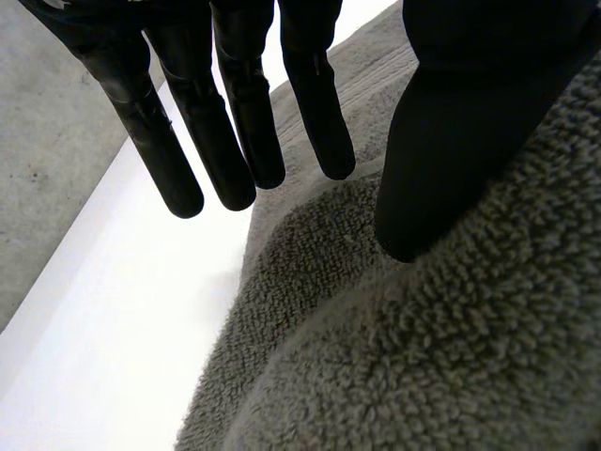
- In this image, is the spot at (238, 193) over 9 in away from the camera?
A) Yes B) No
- B) No
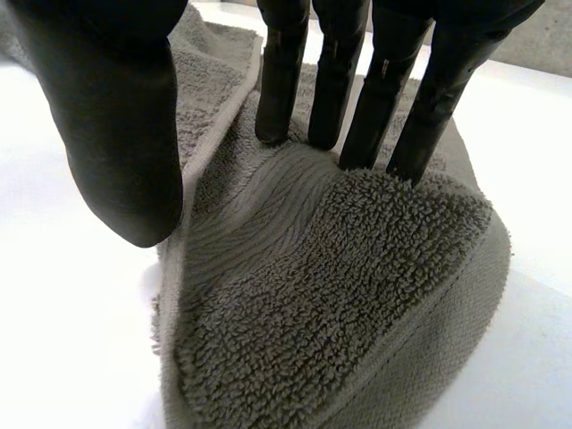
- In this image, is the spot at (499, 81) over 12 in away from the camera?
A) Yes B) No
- A) Yes
